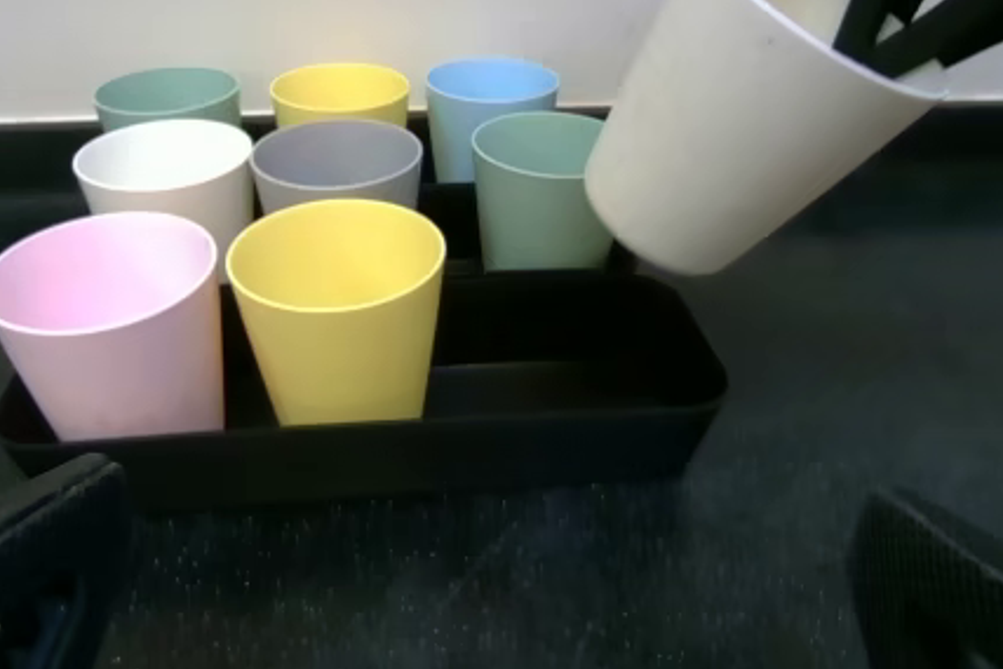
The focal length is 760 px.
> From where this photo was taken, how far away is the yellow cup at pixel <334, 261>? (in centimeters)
29.6 cm.
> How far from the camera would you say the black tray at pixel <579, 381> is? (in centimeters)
33.6 cm.
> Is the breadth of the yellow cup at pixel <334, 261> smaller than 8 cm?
Yep.
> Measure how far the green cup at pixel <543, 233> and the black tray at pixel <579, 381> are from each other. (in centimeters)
6.7 cm.
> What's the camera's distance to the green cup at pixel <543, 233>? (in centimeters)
32.7 cm.
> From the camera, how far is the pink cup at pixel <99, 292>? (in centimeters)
28.1 cm.
